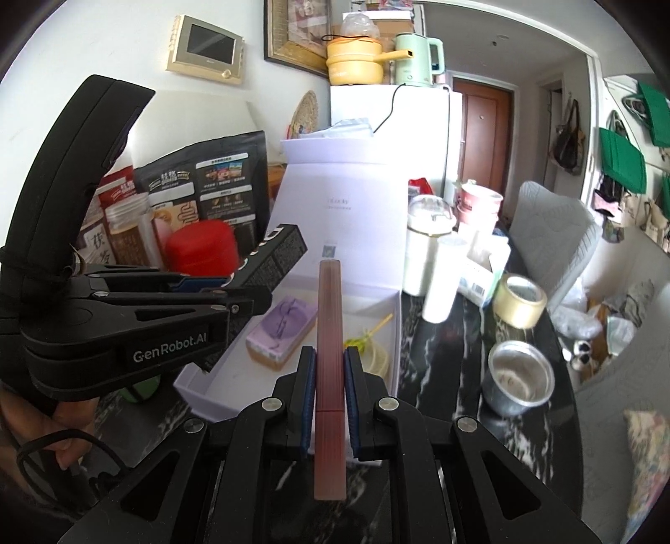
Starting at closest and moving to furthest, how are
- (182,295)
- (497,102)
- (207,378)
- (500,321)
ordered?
(182,295)
(207,378)
(500,321)
(497,102)

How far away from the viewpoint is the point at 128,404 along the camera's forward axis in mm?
243

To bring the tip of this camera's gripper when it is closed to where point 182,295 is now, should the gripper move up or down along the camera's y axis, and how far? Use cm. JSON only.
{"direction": "up", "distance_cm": 3.2}

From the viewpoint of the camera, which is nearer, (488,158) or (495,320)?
(495,320)

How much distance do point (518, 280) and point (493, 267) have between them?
8.6 centimetres

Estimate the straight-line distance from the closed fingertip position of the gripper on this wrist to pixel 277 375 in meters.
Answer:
0.199

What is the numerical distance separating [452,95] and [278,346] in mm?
986

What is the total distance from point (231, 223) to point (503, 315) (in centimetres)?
48.0

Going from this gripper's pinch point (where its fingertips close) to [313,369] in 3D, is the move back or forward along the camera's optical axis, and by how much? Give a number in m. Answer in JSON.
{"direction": "back", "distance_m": 0.025}

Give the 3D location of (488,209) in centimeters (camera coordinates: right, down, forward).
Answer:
(28.8, -13.9, 39.0)

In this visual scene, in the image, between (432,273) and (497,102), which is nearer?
(432,273)

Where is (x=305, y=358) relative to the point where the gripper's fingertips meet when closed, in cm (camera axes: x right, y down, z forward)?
(-1.1, -0.6, -2.3)

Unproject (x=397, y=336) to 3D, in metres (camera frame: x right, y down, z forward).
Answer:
(0.081, 0.060, 0.296)

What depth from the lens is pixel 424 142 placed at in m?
0.796

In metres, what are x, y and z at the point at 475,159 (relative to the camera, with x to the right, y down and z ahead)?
(2.067, -1.796, 2.914)

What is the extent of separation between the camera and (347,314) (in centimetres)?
39.3

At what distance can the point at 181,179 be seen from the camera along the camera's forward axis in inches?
13.41

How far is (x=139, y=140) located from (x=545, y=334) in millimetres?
800

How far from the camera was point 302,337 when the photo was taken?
31.7 centimetres

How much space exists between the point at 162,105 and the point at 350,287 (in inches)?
19.71

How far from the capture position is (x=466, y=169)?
3.044m

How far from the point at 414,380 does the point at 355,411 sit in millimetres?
253

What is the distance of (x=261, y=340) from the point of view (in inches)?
10.99

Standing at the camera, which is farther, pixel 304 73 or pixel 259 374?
pixel 304 73

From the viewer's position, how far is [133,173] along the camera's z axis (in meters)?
0.317

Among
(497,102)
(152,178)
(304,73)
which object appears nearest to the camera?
(152,178)

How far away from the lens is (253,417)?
67 millimetres
